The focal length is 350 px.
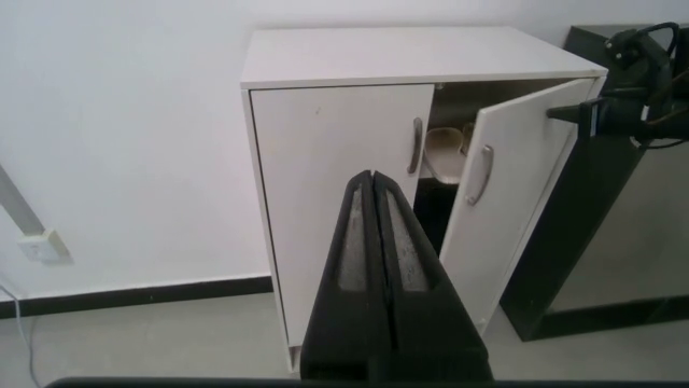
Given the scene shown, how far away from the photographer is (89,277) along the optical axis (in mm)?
949

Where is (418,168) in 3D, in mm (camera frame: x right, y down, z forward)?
(117, -47, 544)

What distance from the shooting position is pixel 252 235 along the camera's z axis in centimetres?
94.2

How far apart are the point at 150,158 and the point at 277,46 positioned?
16.29 inches

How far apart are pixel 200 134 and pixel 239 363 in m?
0.595

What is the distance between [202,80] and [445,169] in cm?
49.0

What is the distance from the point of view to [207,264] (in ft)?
3.227

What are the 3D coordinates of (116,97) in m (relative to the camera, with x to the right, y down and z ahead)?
(-0.436, -0.197, 0.682)

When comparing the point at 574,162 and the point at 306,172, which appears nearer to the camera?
the point at 306,172

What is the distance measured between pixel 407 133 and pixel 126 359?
932 mm

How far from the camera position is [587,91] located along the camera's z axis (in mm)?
507

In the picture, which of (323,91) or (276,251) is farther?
(276,251)

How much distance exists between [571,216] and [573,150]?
140 mm

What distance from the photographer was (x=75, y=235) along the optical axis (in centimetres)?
86.2

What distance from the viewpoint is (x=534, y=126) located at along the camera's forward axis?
0.484 metres

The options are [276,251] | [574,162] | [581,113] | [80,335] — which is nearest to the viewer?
[581,113]

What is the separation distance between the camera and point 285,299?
2.235 feet

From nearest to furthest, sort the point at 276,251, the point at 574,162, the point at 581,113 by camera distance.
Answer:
the point at 581,113, the point at 276,251, the point at 574,162

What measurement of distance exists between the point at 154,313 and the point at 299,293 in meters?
0.582

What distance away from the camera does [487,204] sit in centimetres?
53.2

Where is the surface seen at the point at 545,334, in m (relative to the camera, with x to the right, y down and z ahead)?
(0.564, 0.375, 0.975)

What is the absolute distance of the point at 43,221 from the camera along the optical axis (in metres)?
0.824

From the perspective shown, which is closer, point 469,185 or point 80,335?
point 469,185
